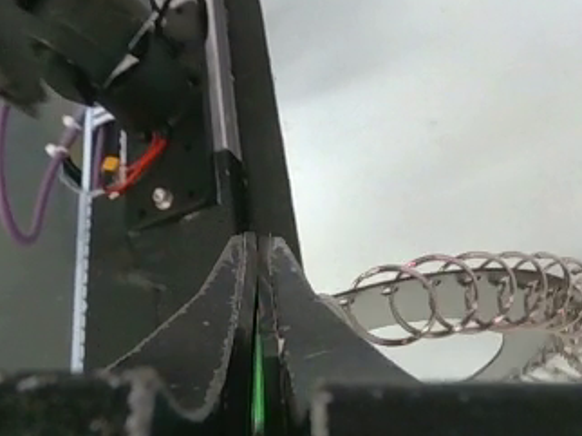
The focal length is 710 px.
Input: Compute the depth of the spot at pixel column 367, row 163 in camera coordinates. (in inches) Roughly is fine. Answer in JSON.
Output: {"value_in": 17}
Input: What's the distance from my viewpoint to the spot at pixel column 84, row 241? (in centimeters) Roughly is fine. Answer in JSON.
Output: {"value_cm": 51}
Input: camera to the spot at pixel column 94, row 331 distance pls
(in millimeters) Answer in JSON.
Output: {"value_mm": 468}
